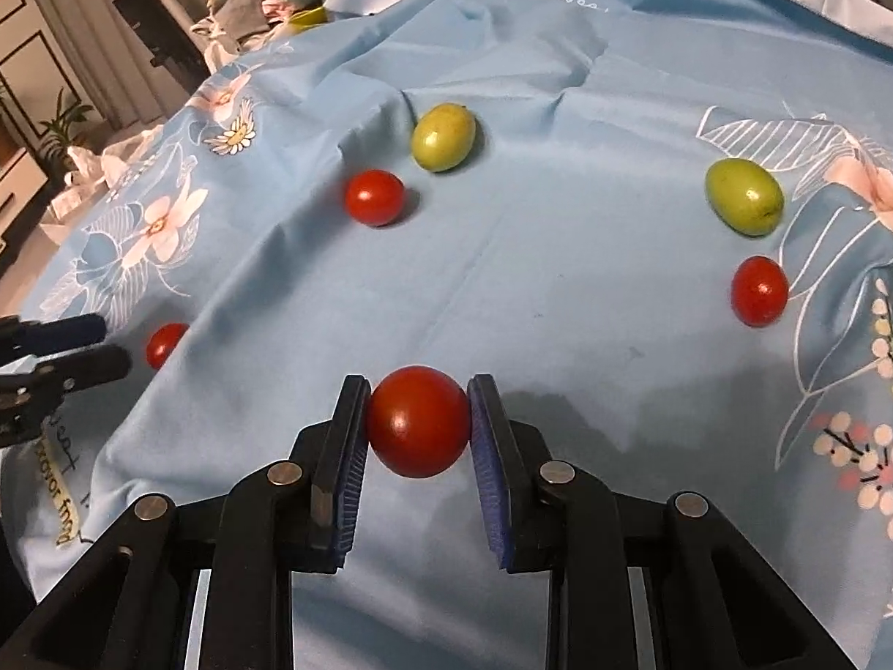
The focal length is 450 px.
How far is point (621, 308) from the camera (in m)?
0.177
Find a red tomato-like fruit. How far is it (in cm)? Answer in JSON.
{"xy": [419, 413], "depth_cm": 10.7}
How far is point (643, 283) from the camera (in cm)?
18.1
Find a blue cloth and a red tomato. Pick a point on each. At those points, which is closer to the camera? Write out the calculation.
Blue cloth: pixel (569, 264), depth ~ 19.9 cm
Red tomato: pixel (374, 198), depth ~ 23.4 cm
Comparison: 19.9 < 23.4
Closer: blue cloth
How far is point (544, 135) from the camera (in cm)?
25.0
